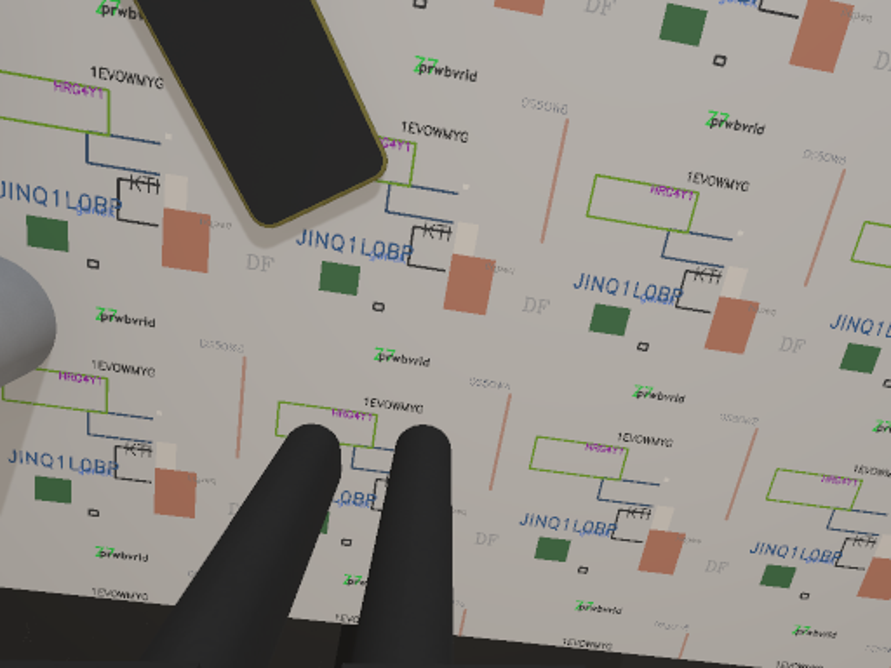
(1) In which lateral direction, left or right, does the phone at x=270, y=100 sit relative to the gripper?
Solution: left
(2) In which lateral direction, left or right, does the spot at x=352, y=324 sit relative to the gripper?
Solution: left
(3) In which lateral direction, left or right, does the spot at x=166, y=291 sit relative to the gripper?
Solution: left
